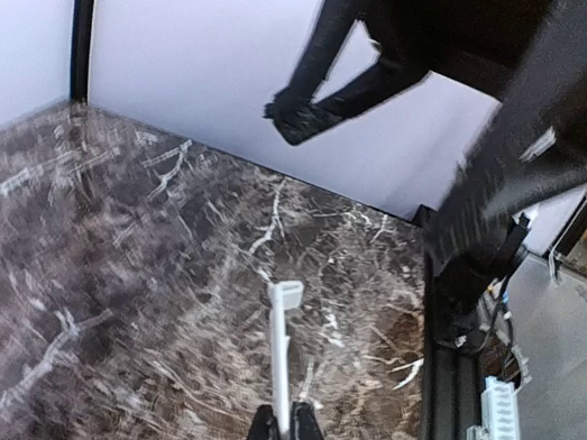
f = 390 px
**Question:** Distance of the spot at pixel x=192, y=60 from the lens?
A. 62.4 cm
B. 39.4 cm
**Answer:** A.

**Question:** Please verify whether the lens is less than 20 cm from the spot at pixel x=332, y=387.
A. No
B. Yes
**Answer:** A.

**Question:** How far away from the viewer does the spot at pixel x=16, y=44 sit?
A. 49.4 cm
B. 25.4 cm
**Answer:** A.

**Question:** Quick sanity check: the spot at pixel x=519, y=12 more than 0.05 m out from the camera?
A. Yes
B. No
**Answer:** A.

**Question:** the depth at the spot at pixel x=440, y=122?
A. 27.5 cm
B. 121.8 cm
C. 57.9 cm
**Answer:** C.

